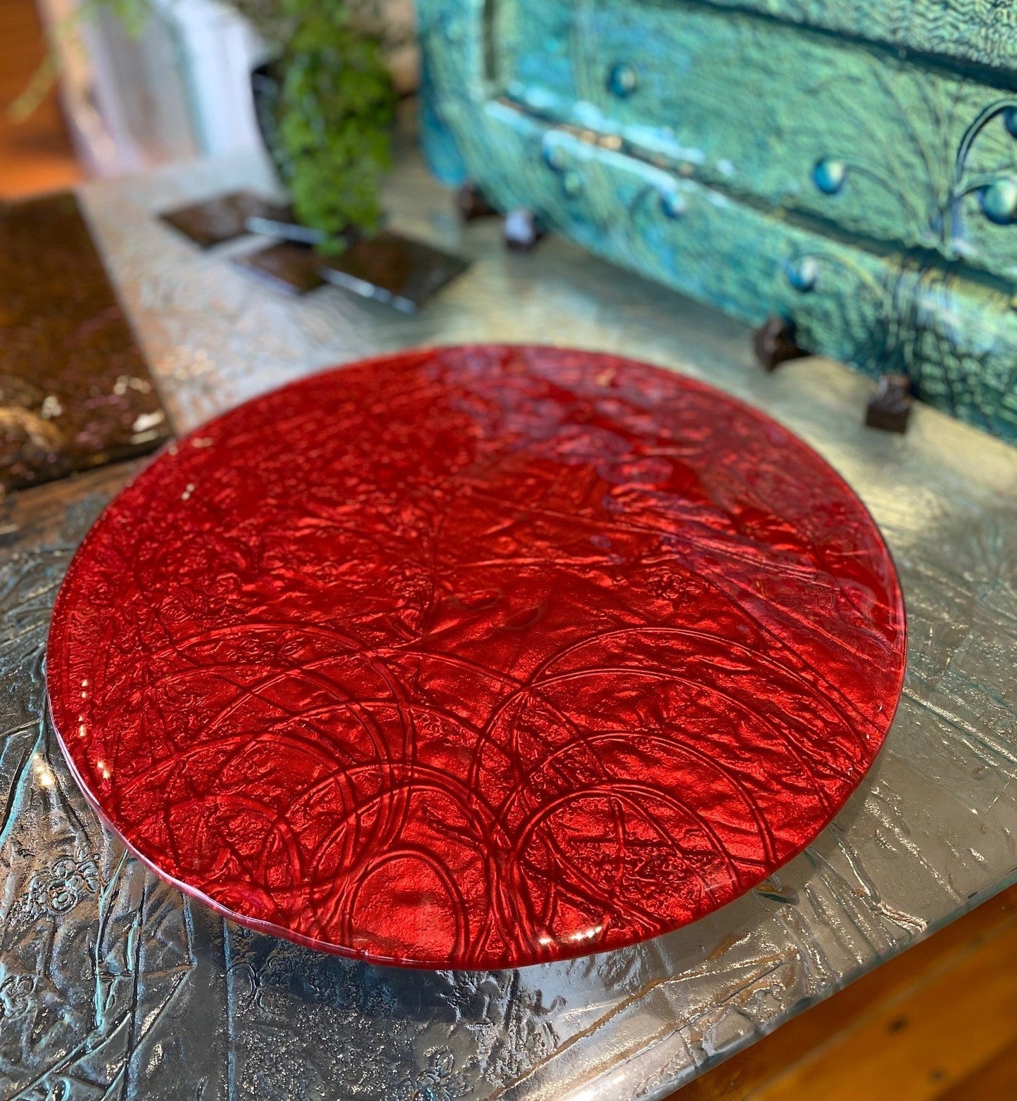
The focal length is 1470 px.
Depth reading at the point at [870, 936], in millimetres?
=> 701
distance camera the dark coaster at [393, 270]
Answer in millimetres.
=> 1116
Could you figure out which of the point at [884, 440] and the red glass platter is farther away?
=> point at [884, 440]
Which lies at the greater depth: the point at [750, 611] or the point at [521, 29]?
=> point at [521, 29]
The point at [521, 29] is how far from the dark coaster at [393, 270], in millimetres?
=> 204
